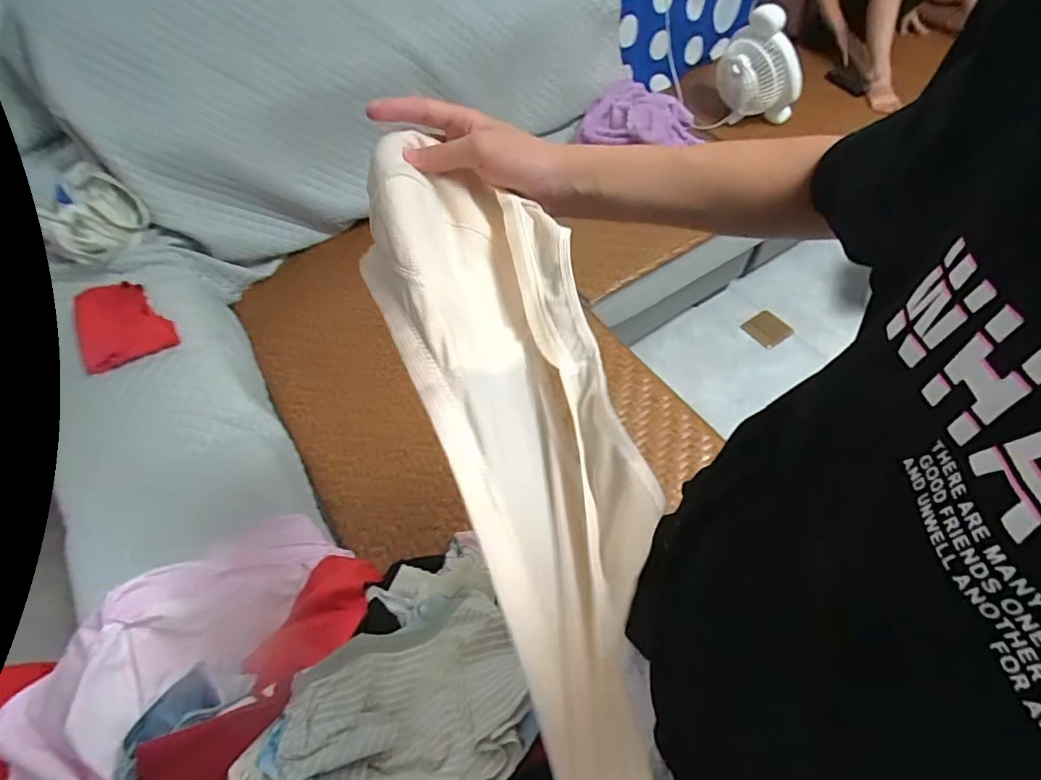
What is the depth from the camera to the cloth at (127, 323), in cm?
93.4
